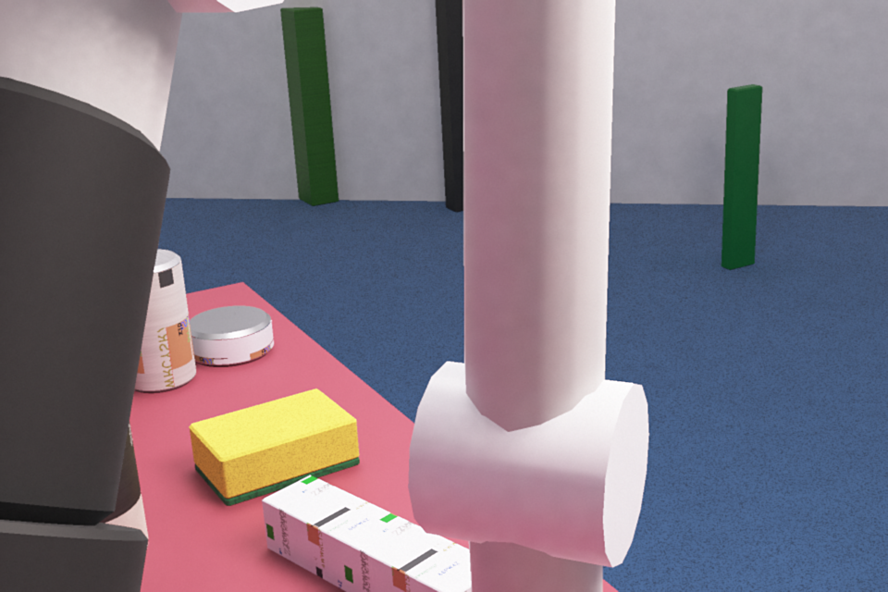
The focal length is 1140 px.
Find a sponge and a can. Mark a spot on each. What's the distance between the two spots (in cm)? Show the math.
Sponge: at (274, 446), depth: about 86.5 cm
Can: at (231, 336), depth: about 109.9 cm
Difference in the image plane: about 10.7 cm
Depth difference = 109.9 - 86.5 = 23.4 cm
Distance = sqrt(difference in the image plane^2 + depth difference^2) = sqrt(10.7^2 + 23.4^2) = 25.7 cm
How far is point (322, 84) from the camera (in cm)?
383.1
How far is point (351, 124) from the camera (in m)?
3.902
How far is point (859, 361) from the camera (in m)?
2.508
